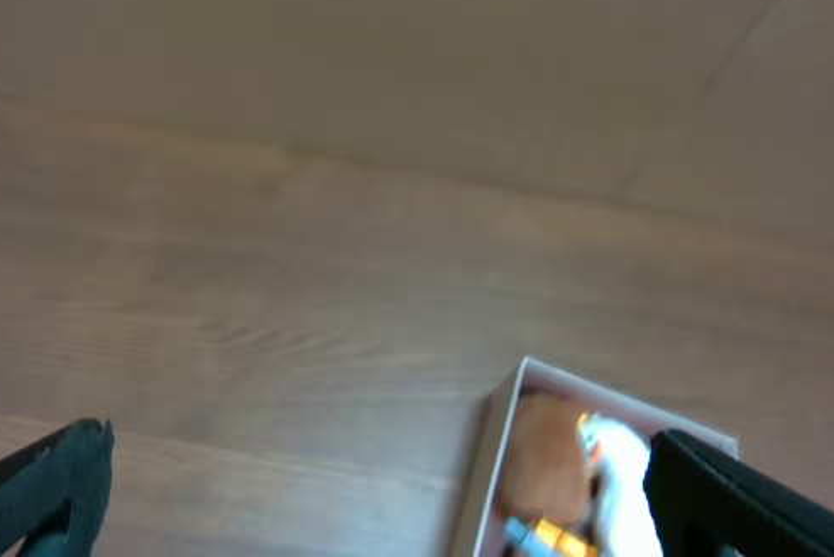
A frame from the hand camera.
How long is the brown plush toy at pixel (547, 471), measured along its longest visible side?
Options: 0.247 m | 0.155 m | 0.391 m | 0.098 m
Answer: 0.098 m
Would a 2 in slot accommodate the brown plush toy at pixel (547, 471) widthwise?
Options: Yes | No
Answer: No
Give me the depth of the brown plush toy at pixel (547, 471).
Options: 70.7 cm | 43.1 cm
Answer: 43.1 cm
